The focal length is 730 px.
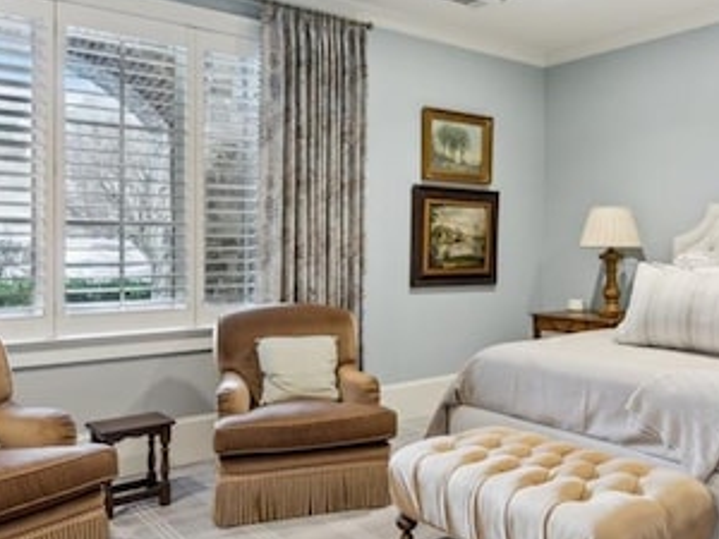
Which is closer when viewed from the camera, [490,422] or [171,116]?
[490,422]

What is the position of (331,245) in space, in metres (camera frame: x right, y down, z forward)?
(-0.15, -0.15, 4.71)

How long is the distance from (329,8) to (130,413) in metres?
2.74

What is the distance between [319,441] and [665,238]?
9.93 feet

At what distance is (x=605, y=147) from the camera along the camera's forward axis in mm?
5461

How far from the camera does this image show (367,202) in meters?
4.99

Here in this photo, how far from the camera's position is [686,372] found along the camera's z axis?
2.71 m

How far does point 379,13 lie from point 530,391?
2904 mm

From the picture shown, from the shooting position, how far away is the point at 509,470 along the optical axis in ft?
8.38

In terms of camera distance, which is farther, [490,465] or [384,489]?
[384,489]

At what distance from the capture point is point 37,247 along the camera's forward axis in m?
3.90

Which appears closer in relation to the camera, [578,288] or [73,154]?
[73,154]

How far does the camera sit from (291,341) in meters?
3.97

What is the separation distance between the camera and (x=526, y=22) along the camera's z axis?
5150mm

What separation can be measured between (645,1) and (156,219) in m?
3.28

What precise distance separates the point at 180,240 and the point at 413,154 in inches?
70.2

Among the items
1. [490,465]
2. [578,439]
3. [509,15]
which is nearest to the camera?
[490,465]

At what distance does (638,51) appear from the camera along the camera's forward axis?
520 centimetres

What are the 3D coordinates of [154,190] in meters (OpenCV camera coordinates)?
(-1.10, -0.43, 4.24)

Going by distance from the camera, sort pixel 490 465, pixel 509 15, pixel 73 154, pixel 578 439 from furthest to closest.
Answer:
pixel 509 15, pixel 73 154, pixel 578 439, pixel 490 465

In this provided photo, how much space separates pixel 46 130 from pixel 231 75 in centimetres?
110

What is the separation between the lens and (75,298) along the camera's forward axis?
4010mm

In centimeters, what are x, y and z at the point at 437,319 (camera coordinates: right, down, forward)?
(59, 38, 538)
